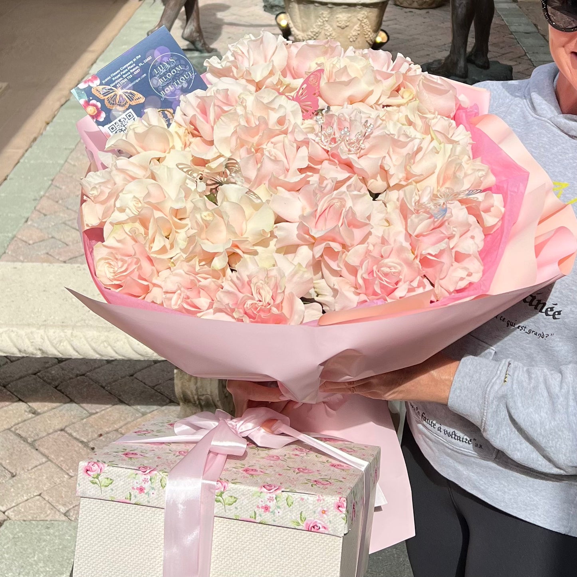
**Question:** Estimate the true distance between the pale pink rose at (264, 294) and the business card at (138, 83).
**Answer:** ~39 cm

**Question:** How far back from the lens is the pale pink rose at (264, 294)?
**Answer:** ~114 cm

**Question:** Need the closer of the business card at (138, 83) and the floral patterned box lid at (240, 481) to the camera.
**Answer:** The floral patterned box lid

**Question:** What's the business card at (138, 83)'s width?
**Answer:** ~14 cm

